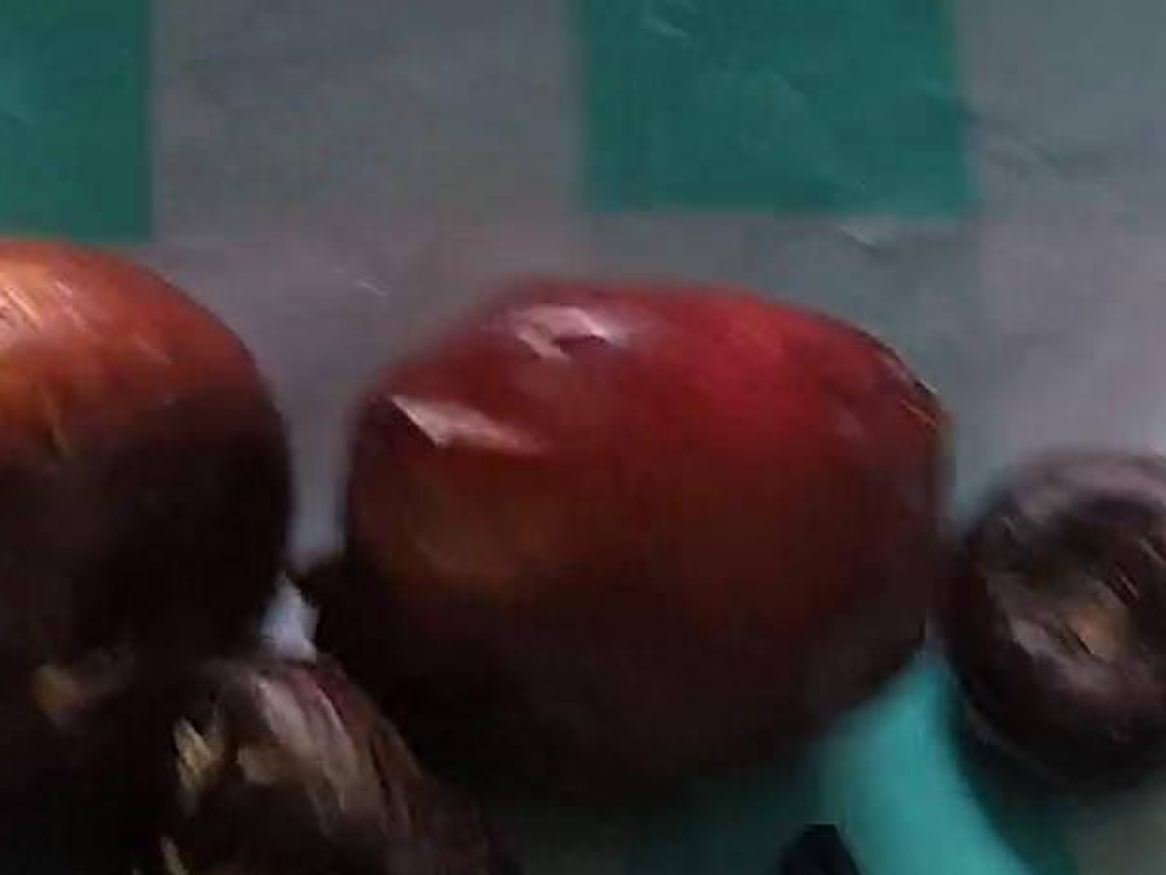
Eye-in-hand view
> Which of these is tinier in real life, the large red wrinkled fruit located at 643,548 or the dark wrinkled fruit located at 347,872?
the dark wrinkled fruit
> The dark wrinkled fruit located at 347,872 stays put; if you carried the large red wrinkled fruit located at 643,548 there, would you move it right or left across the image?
left
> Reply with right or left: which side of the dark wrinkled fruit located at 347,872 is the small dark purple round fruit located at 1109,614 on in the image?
right
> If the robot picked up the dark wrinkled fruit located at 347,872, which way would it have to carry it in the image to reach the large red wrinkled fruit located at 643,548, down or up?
up
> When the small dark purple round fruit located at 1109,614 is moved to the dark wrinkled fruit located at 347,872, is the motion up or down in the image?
down
